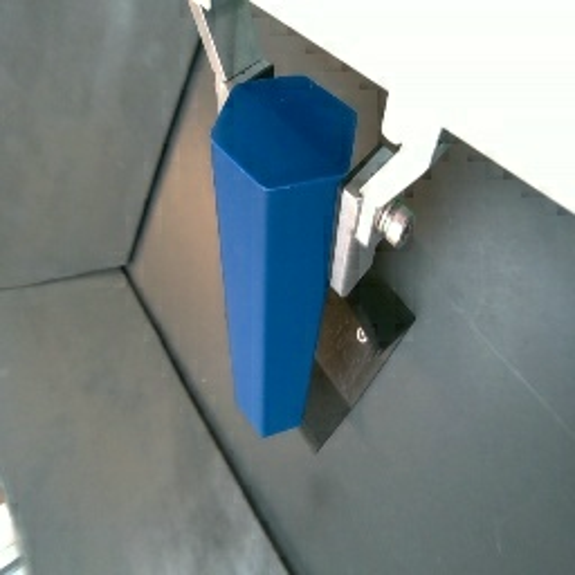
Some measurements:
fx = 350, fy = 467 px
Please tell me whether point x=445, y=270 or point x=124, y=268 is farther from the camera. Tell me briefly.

I think point x=124, y=268.

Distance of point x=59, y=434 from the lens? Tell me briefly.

About 39.6 centimetres from the camera.

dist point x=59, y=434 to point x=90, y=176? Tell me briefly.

Approximately 22.5 centimetres.

